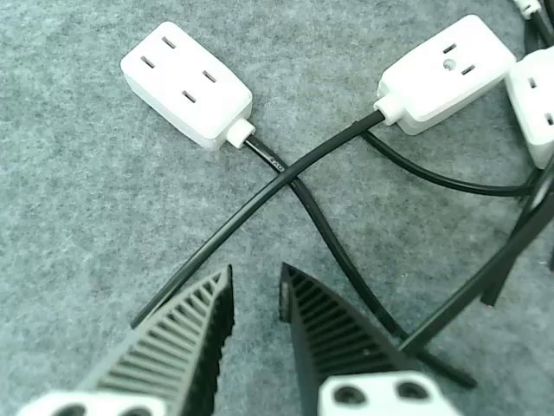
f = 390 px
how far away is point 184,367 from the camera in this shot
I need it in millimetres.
82 mm
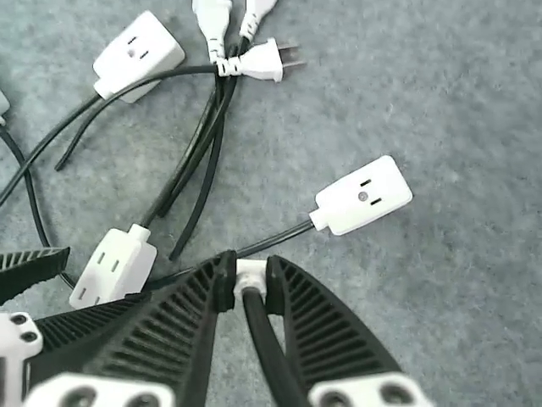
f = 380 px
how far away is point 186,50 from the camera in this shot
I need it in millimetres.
262 mm
